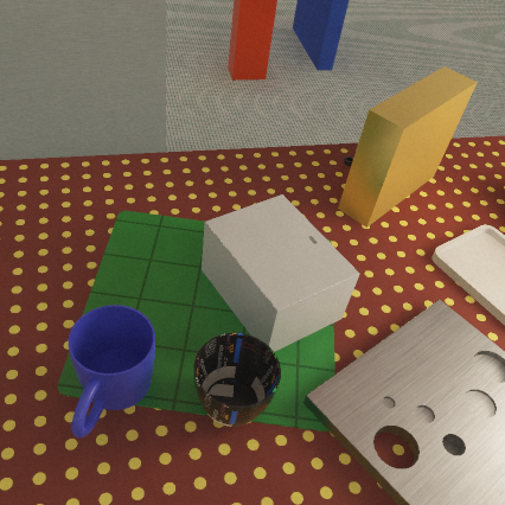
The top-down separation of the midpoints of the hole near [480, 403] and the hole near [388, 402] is 3.6in.
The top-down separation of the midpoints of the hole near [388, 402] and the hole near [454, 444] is 2.6in.
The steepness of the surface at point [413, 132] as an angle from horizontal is 89°.
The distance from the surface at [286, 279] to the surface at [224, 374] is 4.4in.
